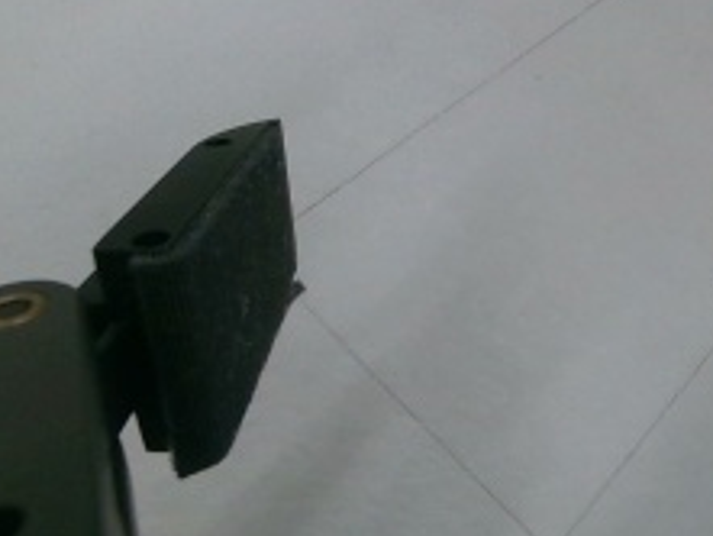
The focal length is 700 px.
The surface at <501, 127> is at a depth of 18.2 cm.
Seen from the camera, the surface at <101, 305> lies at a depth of 8.4 cm.
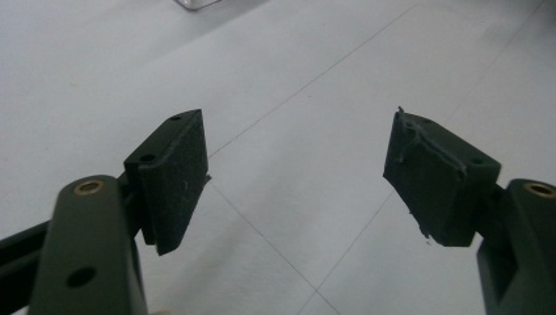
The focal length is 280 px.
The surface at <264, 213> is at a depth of 15.2 cm.
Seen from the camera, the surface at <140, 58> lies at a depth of 19.6 cm.
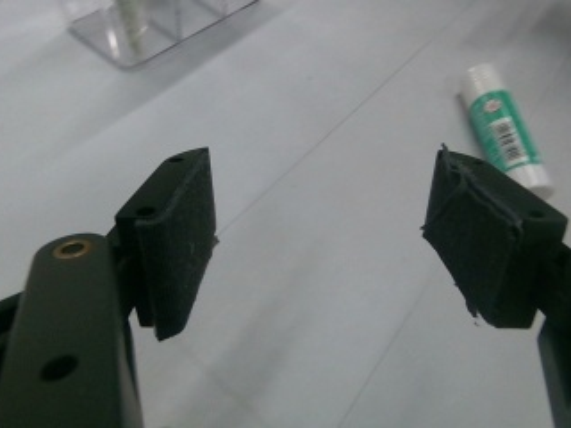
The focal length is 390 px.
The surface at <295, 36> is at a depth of 26.8 cm.
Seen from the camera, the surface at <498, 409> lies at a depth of 16.0 cm.
